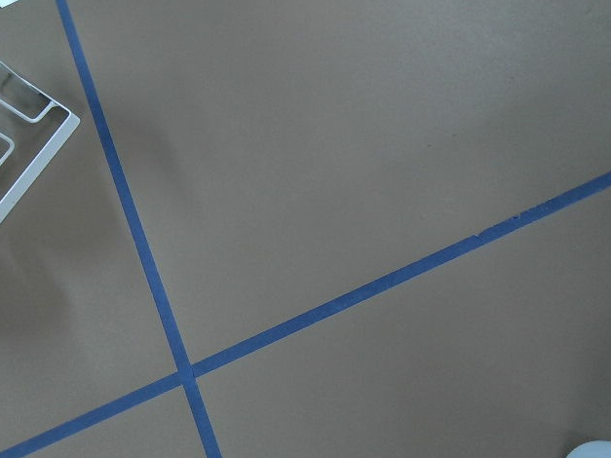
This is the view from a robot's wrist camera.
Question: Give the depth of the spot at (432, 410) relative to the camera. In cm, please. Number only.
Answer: 30.5

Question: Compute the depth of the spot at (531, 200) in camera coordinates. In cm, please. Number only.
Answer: 33.3

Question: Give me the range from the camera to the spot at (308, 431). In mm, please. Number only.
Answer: 311

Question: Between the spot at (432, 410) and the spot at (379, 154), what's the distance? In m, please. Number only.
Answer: 0.190

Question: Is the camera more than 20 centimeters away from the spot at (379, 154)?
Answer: yes

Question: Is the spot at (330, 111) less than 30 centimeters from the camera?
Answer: no

